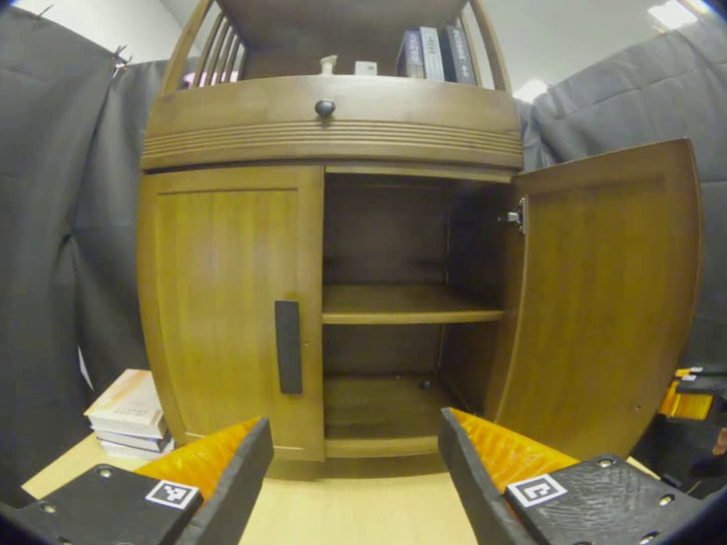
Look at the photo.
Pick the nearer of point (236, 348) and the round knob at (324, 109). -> round knob at (324, 109)
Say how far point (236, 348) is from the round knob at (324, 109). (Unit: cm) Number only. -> 40.8
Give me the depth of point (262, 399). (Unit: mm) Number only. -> 457
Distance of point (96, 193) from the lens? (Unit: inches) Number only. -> 30.5
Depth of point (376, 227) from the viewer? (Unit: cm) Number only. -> 77.7
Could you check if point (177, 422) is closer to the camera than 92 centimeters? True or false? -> True.
